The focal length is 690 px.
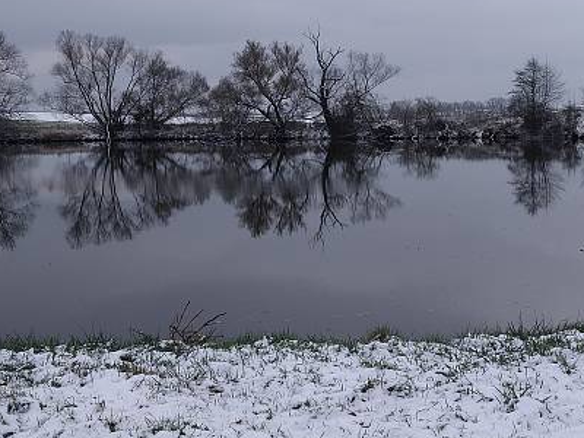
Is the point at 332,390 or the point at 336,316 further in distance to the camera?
the point at 336,316

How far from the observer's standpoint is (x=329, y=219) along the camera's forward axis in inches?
756

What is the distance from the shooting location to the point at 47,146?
63.3 meters

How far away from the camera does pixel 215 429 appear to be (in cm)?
519

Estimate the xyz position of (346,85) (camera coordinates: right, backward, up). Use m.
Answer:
(5.10, -64.00, 12.45)

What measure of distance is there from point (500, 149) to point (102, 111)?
123 feet

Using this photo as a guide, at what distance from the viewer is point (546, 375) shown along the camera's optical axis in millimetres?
6118

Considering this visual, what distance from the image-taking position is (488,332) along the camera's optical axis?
27.9 feet

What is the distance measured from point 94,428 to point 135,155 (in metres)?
45.2

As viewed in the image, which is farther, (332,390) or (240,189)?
(240,189)

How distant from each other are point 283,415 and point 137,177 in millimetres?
28452

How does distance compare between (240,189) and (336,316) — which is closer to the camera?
(336,316)

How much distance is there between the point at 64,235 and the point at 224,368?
496 inches

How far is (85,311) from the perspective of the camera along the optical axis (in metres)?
10.9

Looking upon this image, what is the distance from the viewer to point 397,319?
32.6 feet

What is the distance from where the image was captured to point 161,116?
230ft

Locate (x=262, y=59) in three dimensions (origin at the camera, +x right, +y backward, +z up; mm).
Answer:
(-2673, -61477, 14318)

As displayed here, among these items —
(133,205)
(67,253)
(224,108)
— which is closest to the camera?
(67,253)

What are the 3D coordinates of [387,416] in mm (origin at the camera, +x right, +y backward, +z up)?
(739, -5398, -1523)

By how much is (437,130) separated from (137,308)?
5679cm

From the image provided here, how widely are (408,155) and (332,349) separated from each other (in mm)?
37792

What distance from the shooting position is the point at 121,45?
65984 millimetres

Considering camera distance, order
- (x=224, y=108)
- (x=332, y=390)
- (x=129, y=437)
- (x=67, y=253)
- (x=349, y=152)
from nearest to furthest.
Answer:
(x=129, y=437) → (x=332, y=390) → (x=67, y=253) → (x=349, y=152) → (x=224, y=108)
